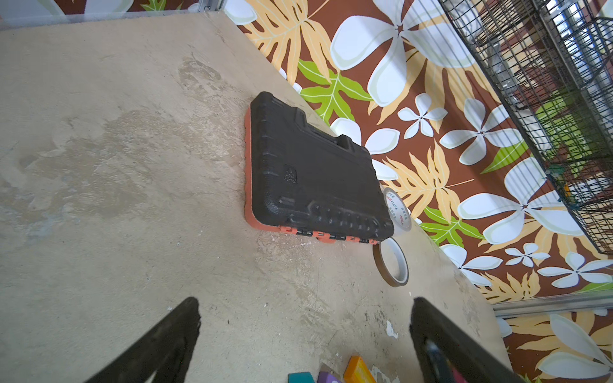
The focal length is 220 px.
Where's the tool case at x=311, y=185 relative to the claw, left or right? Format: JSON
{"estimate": "right"}

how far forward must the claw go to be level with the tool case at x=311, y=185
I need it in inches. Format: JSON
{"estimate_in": 7.8}

